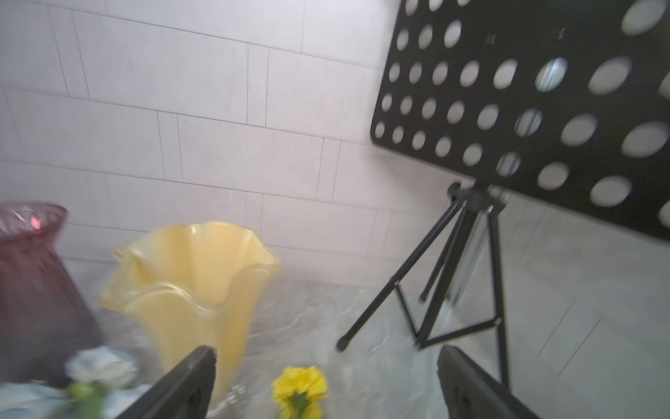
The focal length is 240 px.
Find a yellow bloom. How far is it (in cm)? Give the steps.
Pixel: (300, 390)
Opposite edges: (272, 392), (327, 392)
Span in pixels = 327 − 272 = 55 px
Real span ≈ 7.8 cm
Distance from the camera = focal length × real span ÷ span in pixels = 240 × 7.8 ÷ 55 = 34.0 cm
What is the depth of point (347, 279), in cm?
59.4
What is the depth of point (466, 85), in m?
0.310
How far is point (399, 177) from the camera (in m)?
0.531
